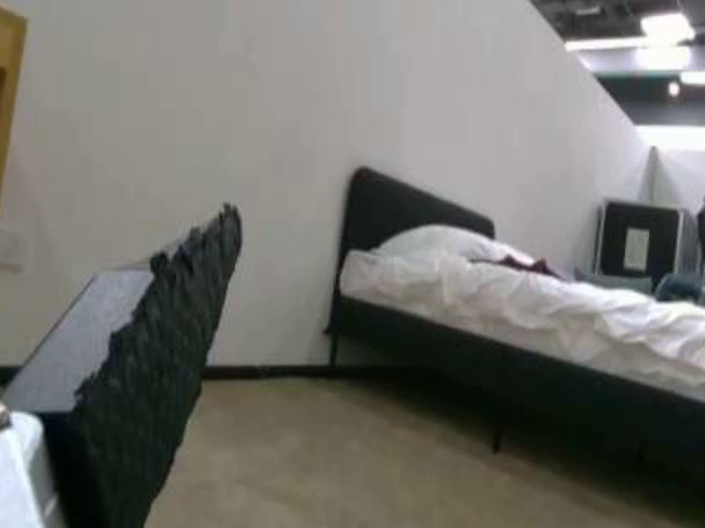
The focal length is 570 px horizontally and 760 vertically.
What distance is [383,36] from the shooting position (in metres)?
3.016

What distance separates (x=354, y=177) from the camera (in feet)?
9.609

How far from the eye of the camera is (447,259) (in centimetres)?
259.5

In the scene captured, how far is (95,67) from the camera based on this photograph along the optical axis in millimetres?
2044

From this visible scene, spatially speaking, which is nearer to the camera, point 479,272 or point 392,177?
point 479,272

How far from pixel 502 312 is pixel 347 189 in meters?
1.018

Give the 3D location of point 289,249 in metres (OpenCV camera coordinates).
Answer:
(-0.284, -0.055, 2.715)

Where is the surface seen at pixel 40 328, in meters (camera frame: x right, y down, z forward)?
(-1.007, 0.154, 1.999)

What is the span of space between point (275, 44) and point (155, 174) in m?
0.694

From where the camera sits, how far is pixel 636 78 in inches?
290.46

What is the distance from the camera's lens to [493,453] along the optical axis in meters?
2.236

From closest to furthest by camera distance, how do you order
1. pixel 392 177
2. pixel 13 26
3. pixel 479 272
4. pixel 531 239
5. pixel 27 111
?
1. pixel 13 26
2. pixel 27 111
3. pixel 479 272
4. pixel 392 177
5. pixel 531 239

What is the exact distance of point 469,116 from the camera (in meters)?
3.649

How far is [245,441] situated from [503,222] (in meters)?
2.736

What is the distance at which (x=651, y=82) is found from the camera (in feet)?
23.866

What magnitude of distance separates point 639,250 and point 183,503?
4.733 metres

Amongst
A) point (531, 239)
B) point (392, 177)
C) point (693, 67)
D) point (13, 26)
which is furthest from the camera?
point (693, 67)

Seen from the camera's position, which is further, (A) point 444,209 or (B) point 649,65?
(B) point 649,65

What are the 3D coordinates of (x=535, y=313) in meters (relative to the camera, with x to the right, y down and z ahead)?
(0.732, 0.147, 2.189)

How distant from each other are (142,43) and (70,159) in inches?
15.76

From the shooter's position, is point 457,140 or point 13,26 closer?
point 13,26

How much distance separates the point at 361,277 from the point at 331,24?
37.12 inches

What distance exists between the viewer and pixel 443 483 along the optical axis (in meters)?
1.819
